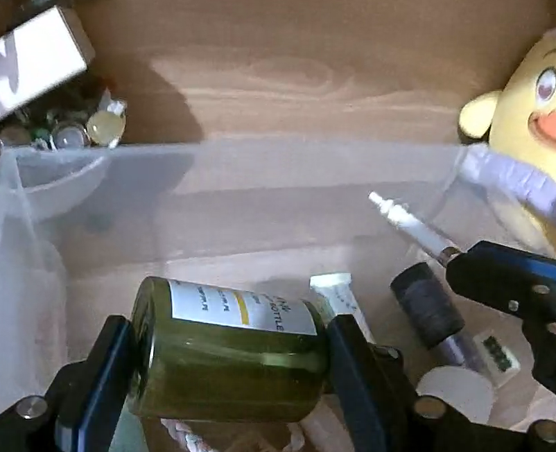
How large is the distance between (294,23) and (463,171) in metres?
0.144

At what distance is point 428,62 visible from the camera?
307mm

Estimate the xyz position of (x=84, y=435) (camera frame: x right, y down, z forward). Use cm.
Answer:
(-3.5, 4.0, 6.7)

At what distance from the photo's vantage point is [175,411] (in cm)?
10.1

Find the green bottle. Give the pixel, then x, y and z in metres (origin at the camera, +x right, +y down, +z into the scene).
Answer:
[226, 359], at (-0.012, 0.033, 0.101)

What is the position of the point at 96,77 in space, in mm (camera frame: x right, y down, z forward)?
(-105, -87, 223)

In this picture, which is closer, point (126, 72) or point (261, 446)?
point (261, 446)

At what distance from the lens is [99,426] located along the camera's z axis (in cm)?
7.5

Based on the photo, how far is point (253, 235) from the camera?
0.235 metres

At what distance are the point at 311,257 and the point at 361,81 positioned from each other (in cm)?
14.4

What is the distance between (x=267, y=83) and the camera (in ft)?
0.942

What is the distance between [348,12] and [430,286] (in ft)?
0.605

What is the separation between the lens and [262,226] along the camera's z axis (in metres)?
0.232

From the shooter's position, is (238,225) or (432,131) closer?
(238,225)

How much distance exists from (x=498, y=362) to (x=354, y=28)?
0.231 m

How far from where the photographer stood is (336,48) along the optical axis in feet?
0.919

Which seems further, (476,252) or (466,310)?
(466,310)

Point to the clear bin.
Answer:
[94, 154]

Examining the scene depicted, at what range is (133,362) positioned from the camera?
104 mm
